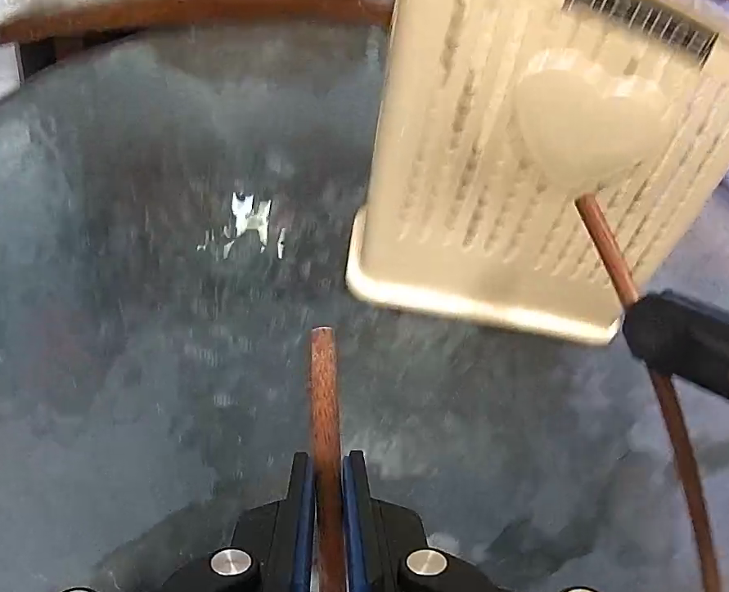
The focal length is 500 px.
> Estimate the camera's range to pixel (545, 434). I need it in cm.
18.4
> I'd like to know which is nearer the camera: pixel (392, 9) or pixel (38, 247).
pixel (38, 247)
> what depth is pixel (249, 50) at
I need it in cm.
42.4
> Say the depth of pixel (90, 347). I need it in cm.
17.6
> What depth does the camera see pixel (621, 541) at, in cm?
15.5
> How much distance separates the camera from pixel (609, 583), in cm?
14.3
